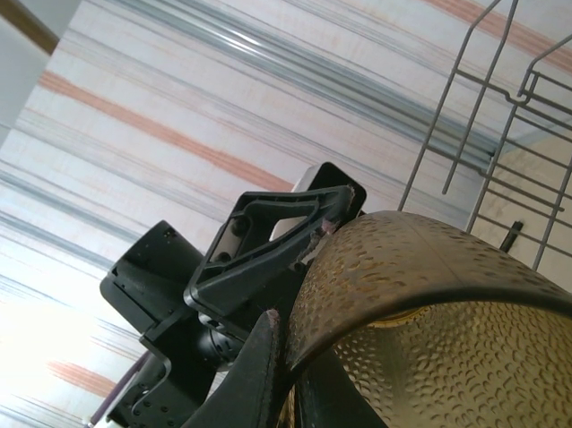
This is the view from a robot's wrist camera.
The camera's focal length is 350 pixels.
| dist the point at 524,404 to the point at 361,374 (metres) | 0.05 |
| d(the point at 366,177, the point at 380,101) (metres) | 0.16 |
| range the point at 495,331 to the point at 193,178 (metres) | 0.70 |
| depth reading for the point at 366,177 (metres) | 0.76 |
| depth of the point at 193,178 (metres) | 0.74 |
